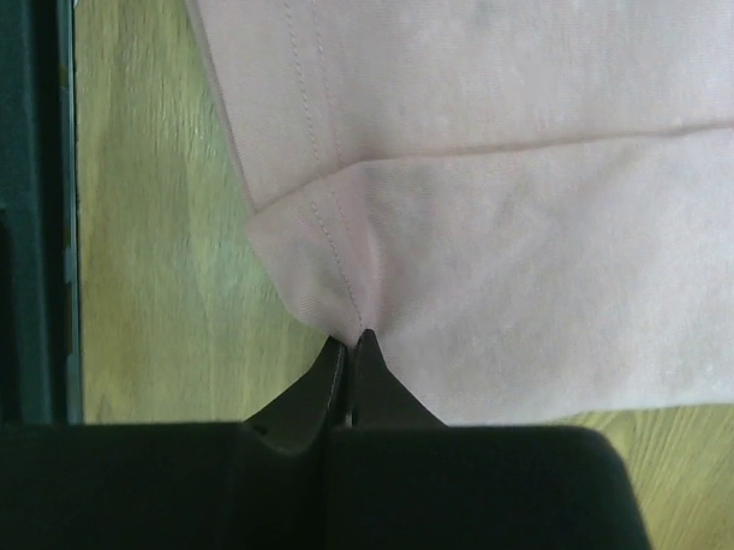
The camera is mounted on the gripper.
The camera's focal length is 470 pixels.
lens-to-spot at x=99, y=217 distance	5.5 inches.
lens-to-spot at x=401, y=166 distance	5.2 inches.
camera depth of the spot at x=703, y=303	5.7 inches.
